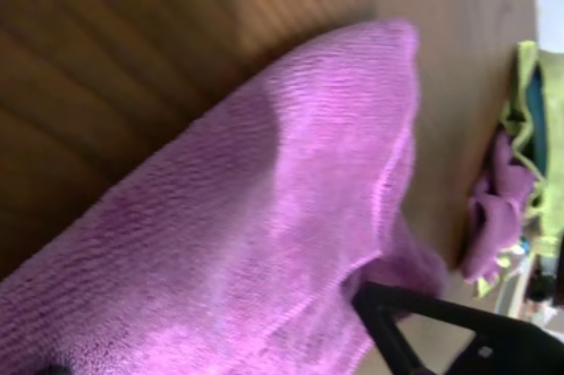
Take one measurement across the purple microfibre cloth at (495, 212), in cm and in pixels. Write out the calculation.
Real size ≈ 13.2 cm
Edges: (477, 278), (513, 152)
Size in the image = √((513 - 477)² + (278 - 152)²) = 131 px
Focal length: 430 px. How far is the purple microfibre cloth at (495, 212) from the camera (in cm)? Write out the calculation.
Depth = focal length · real size / size in the image = 430 · 13.2 / 131 = 43.3 cm
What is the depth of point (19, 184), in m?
0.10
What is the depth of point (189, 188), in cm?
11.9
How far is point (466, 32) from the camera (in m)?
0.31
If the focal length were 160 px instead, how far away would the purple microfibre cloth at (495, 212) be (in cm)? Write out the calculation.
Depth = focal length · real size / size in the image = 160 · 13.2 / 131 = 16.1 cm
